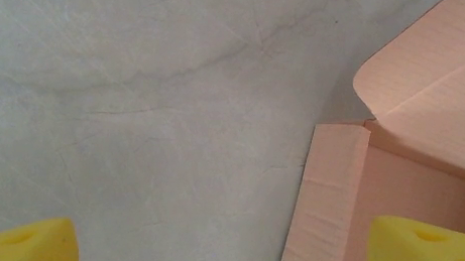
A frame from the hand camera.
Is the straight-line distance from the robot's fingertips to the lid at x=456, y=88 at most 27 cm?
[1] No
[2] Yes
2
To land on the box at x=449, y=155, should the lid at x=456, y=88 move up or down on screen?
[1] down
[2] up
1
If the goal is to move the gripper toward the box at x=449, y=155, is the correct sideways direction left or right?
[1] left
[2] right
2
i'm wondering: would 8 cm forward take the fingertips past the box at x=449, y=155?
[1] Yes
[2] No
2
